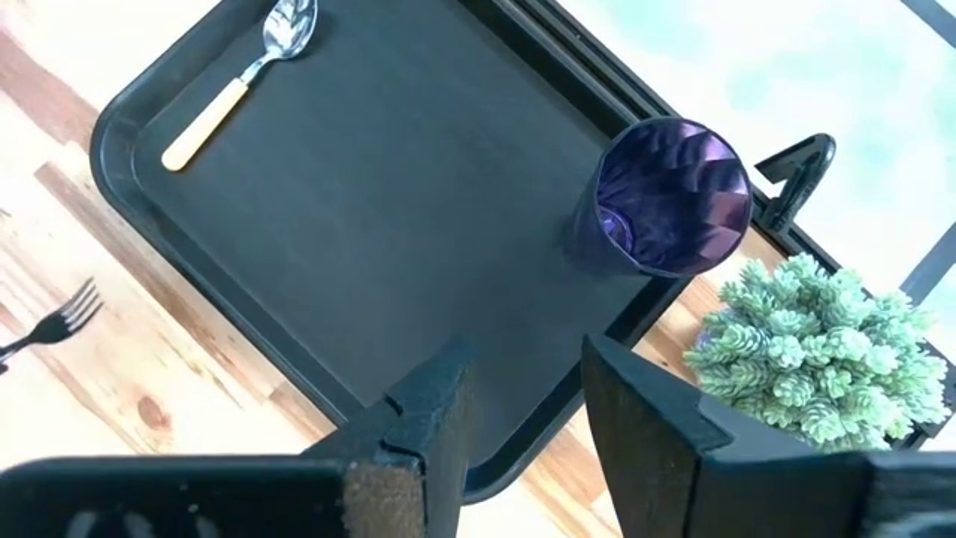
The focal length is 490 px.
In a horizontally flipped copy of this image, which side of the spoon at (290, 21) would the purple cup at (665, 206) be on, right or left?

Left

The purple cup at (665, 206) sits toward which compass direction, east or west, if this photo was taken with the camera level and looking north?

East

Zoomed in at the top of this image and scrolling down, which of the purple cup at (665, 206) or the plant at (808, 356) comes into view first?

The purple cup

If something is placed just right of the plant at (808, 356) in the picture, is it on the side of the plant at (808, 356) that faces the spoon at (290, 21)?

No

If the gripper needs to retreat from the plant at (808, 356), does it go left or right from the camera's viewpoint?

Left

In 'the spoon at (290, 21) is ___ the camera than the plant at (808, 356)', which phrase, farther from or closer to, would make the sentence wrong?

Closer to

